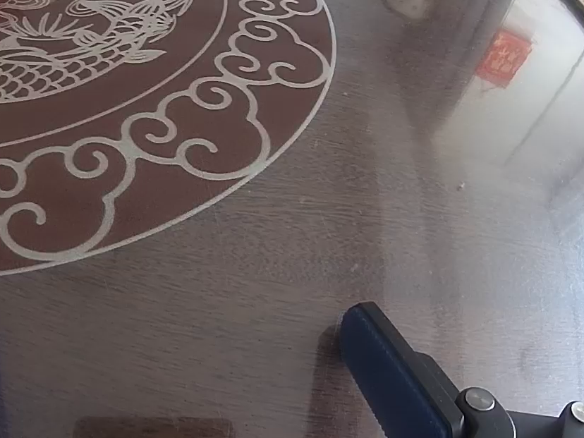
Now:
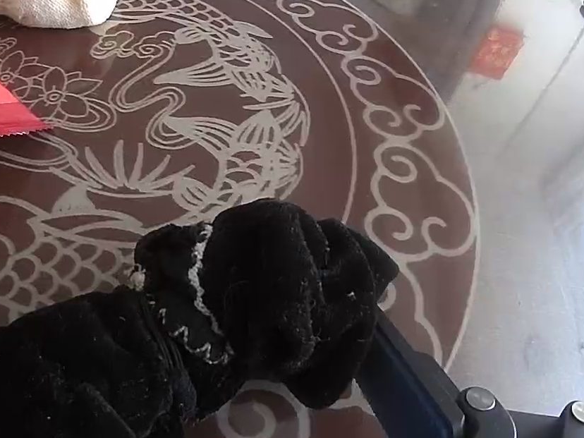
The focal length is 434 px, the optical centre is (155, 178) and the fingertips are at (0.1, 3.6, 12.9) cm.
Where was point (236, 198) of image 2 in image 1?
[116, 40]
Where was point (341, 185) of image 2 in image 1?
[201, 36]
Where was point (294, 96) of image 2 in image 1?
out of view
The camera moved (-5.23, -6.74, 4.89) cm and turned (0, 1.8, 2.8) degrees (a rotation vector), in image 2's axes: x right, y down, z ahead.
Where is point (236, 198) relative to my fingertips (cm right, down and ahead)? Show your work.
Match in image 1: (116, 40)
Lens distortion: small
Corrected for the turn = (116, 40) rotated by (0, -1.8, -2.8) degrees = (95, 42)
Disparity in y = 42 − 198 = -156 px
Pixels from centre = 42 − 178 = -136 px
Depth = (focal length × move down − pixels from centre × move ahead) ÷ disparity = (434 × (-6.74) − (-136) × 4.89) ÷ (-156) = (-2925.16 − (-665.04)) ÷ (-156) = -2260.12 ÷ (-156) = 14.5 cm
Right of the camera = (x − centre x) × depth ÷ focal length = (236 − 155) × 14.5 ÷ 434 = 2.7 cm
Down from the camera = (y − centre y) × depth ÷ focal length = (198 − 178) × 14.5 ÷ 434 = 0.7 cm
Offset = (right, down, depth) − fingertips = (2.7, 0.7, 14.5) − (0.1, 3.6, 12.9) = (2.6, -2.9, 1.6) cm
Would the fingertips close on that exact spot? no
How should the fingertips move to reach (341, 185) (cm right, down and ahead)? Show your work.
Match in image 1: (201, 36)
Lens distortion: large, but it mostly cancels out here
Corrected for the turn = (201, 36) rotated by (0, -1.8, -2.8) degrees = (180, 35)
Disparity in x = 180 − 341 = -161 px
Pixels from centre = 180 − 155 = 25 px
Depth = (focal length × move right − pixels from centre × move ahead) ÷ disparity = (434 × (-5.23) − 25 × 4.89) ÷ (-161) = (-2269.82 − 122.25) ÷ (-161) = -2392.07 ÷ (-161) = 14.9 cm
Right of the camera ≈ 6.8 cm
Down from the camera ≈ 0.3 cm
Offset = (right, down, depth) − fingertips = (6.8, 0.3, 14.9) − (0.1, 3.6, 12.9) = (6.7, -3.3, 2.0) cm
Would the fingertips close on that exact spot? no
